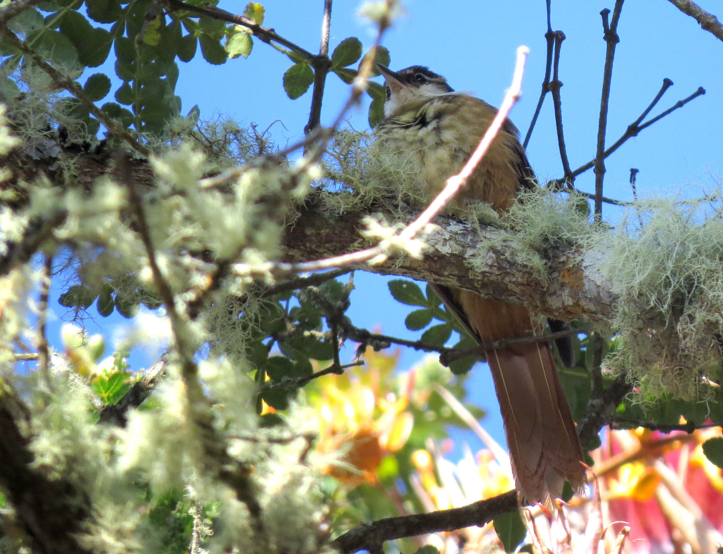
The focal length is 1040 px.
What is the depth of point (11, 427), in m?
0.243
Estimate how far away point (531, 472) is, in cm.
41.5
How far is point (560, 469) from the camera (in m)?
0.413
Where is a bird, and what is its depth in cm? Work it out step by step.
Position in the image: (490, 320)
Edge pixels: (421, 67), (559, 498)
Size in pixels = √((559 − 421)² + (498 − 67)²) = 453 px
Real size ≈ 19.0 cm
Distance from the camera = focal length × real size ÷ size in pixels = 1040 × 19.0 ÷ 453 = 43.6 cm
